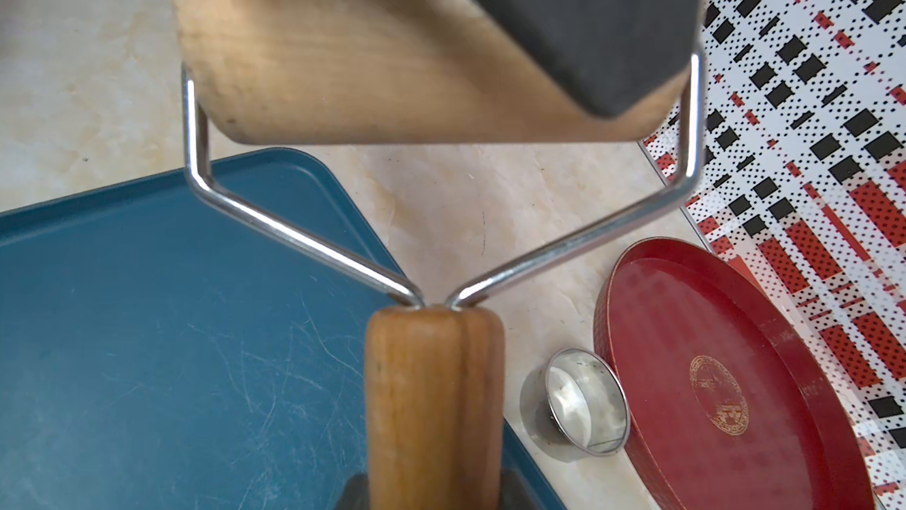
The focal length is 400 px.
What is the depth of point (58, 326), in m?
0.205
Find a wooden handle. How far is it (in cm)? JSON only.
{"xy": [435, 351], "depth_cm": 7.0}
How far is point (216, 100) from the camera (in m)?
0.069
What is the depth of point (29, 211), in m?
0.220
